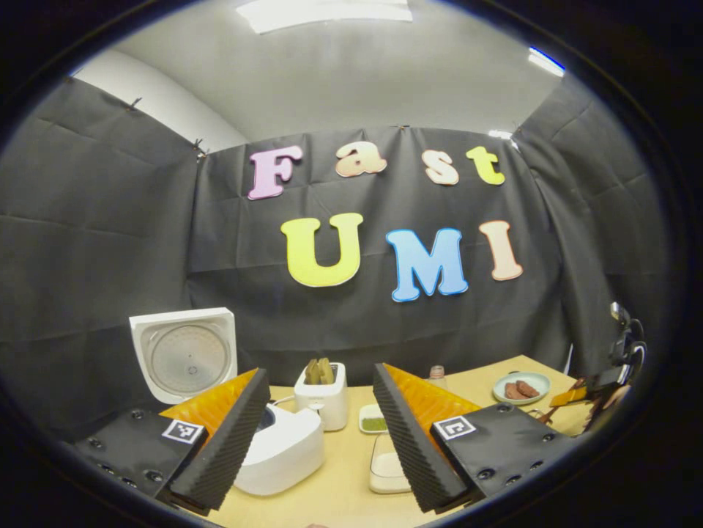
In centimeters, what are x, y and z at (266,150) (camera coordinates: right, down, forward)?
(-46.6, -75.2, 114.3)

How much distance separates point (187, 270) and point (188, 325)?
0.776m

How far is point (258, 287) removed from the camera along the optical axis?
3.139 feet

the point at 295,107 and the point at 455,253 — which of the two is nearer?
the point at 455,253

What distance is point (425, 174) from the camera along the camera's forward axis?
0.993m

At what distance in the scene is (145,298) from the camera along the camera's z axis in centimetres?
69.5

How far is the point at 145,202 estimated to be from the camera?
73.3 cm

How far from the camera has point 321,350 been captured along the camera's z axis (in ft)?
2.934

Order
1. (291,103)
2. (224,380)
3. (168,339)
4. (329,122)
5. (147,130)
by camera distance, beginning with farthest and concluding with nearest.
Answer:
(329,122)
(291,103)
(147,130)
(224,380)
(168,339)

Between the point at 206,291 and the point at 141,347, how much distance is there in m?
0.730

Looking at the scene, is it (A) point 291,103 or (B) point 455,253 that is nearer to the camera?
(B) point 455,253

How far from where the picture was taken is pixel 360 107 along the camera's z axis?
2140 millimetres

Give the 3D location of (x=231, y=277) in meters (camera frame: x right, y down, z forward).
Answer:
(-0.549, 0.071, 0.973)

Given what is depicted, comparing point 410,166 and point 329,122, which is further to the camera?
point 329,122

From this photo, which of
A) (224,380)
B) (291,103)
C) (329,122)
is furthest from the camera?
(329,122)

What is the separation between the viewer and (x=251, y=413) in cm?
9.6

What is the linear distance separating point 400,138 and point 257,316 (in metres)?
1.210

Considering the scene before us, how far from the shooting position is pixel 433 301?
0.881 metres

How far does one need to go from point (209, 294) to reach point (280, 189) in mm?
685

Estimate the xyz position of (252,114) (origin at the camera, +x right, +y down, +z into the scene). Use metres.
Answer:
(-1.144, -2.143, 2.150)

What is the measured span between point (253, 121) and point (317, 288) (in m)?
2.809

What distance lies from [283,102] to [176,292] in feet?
8.441

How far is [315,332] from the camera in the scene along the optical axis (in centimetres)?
91.0
